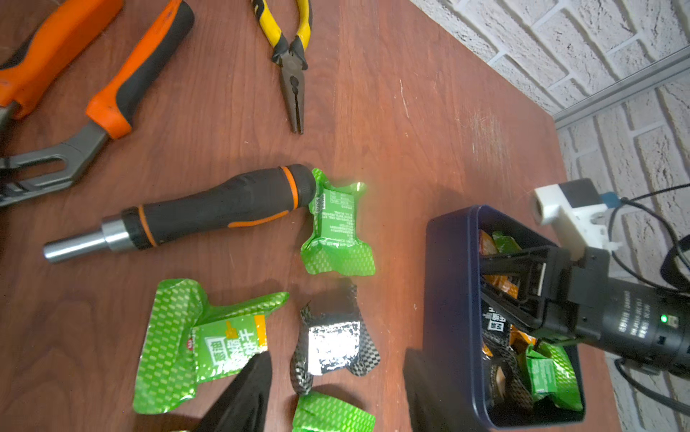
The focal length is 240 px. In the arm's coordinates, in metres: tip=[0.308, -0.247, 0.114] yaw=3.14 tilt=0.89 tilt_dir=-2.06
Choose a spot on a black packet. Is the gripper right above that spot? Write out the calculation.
Black packet: pixel (336, 345)
Spot straight below the gripper: (272, 331)
Error right in the picture ≈ 0.042 m
Error up in the picture ≈ -0.009 m
Picture right, in the arm's axes = (cos(yaw), sin(yaw)) = (cos(3.14), sin(3.14)) = (-1.000, 0.002)
Picture up, in the arm's axes = (-sin(yaw), cos(yaw)) = (-0.002, -1.000)
Move = error right × picture right + error up × picture up = 0.042 × (-1.000, 0.002) + (-0.009) × (-0.002, -1.000) = (-0.042, 0.009) m
Target = tip + move = (0.308, -0.247) + (-0.042, 0.009) = (0.266, -0.238) m
Length of the move = √((-0.042)² + 0.009²) = 0.043 m
Lined up (within 0.02 m)? 0.043 ≥ 0.02, so no
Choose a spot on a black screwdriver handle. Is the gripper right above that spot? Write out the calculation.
Black screwdriver handle: pixel (224, 208)
Spot straight below the gripper: (272, 331)
Error right in the picture ≈ -0.044 m
Error up in the picture ≈ 0.073 m
Picture right, in the arm's axes = (cos(yaw), sin(yaw)) = (cos(3.14), sin(3.14)) = (-1.000, 0.002)
Picture up, in the arm's axes = (-sin(yaw), cos(yaw)) = (-0.002, -1.000)
Move = error right × picture right + error up × picture up = -0.044 × (-1.000, 0.002) + 0.073 × (-0.002, -1.000) = (0.044, -0.073) m
Target = tip + move = (0.308, -0.247) + (0.044, -0.073) = (0.352, -0.320) m
Length of the move = √(0.044² + (-0.073)²) = 0.085 m
Lined up (within 0.02 m)? 0.085 ≥ 0.02, so no
